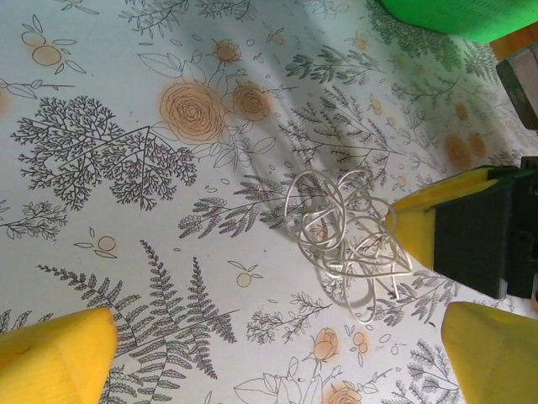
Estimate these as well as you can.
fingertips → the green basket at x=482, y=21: 39.3 cm
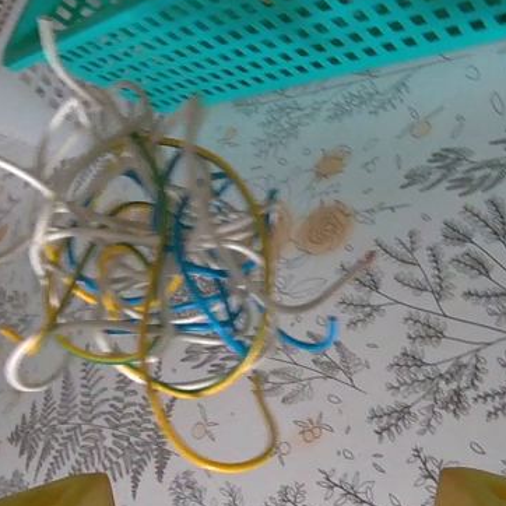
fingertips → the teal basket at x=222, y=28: 23.8 cm
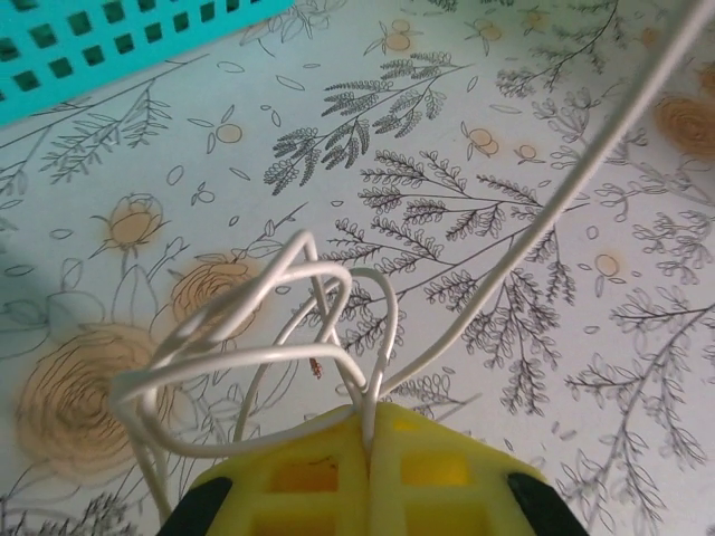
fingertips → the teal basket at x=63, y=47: 14.2 cm
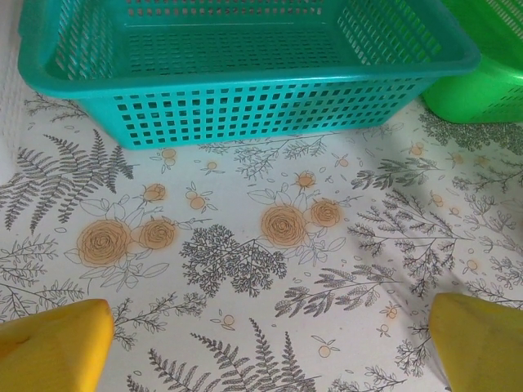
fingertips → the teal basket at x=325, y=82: 18.3 cm
